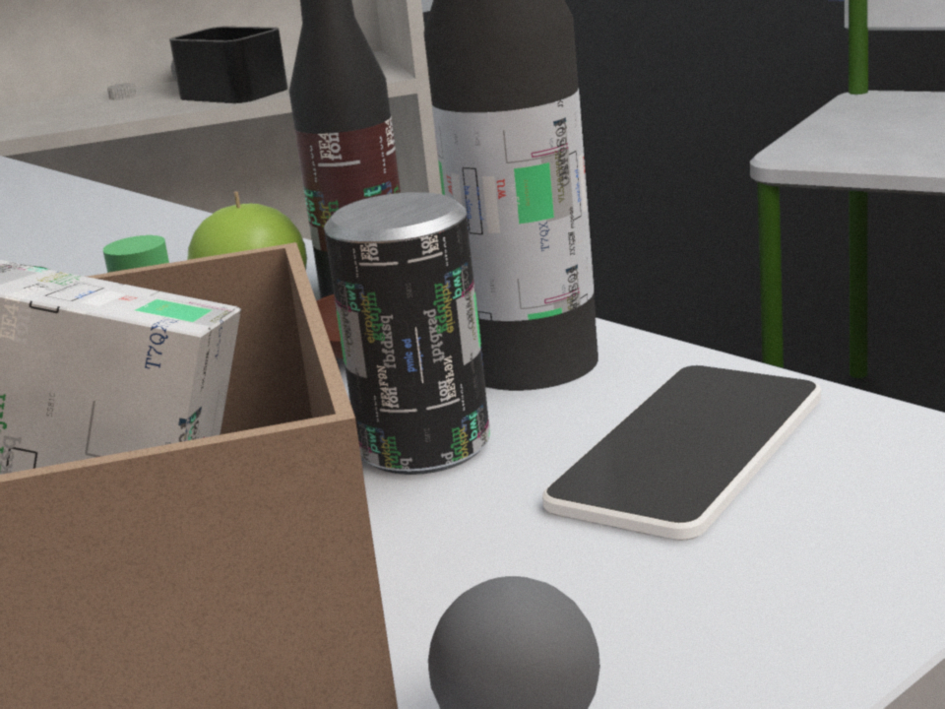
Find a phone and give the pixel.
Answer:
(683, 452)

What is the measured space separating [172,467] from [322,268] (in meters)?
0.460

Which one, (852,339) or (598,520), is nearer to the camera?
(598,520)

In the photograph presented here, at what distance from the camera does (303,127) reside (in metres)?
0.855

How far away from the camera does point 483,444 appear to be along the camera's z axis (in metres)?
0.683

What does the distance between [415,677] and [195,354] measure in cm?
14.7

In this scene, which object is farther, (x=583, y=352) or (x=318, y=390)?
(x=583, y=352)

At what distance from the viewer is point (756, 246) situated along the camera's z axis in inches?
115.24

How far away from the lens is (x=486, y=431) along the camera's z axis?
2.251 ft

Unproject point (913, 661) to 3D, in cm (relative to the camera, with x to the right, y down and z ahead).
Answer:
(15.5, 10.8, 49.8)

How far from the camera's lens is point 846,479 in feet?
2.052

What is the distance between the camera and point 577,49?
5.171m

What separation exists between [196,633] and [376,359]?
0.698 ft

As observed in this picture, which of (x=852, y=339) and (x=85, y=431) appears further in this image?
(x=852, y=339)

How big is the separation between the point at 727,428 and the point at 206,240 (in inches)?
14.39

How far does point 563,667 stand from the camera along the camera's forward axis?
44.8cm

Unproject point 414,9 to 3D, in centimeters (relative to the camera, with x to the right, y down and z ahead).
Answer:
(-7.0, -42.2, 173.0)

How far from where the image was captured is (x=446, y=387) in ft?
2.152
